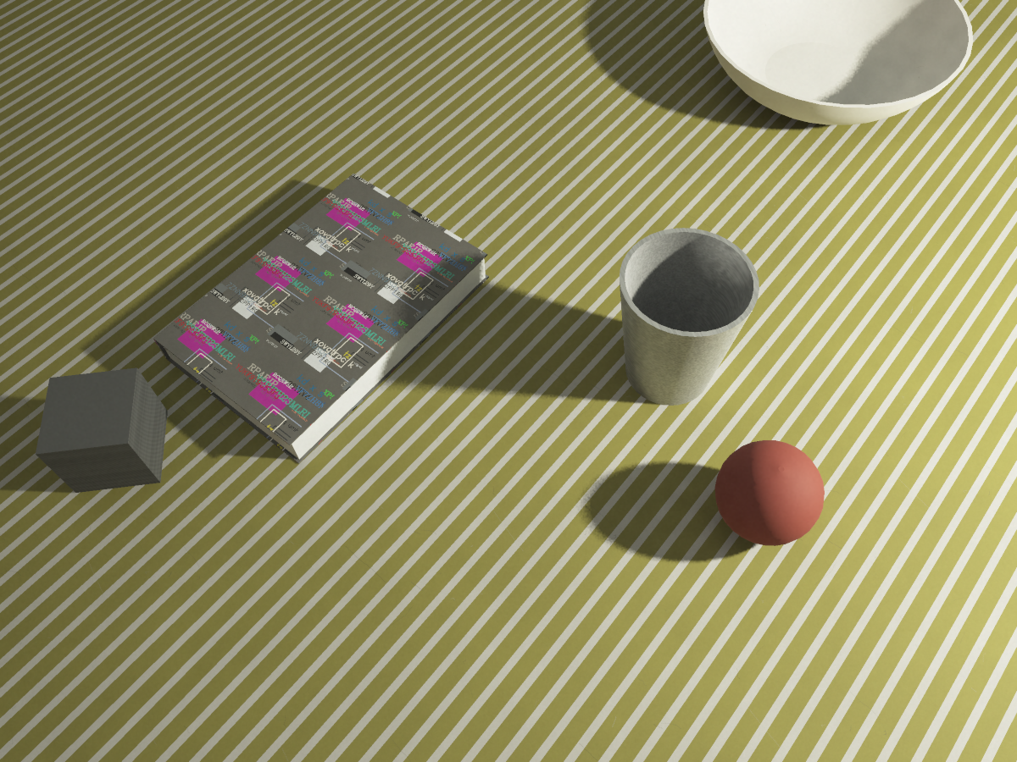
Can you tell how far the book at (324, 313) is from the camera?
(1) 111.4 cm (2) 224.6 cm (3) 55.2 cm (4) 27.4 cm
(3)
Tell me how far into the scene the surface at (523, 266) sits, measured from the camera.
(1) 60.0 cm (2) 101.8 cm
(1)
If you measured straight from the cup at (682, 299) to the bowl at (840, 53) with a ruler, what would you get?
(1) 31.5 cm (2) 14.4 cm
(1)
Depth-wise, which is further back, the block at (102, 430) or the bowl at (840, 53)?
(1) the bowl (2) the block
(1)
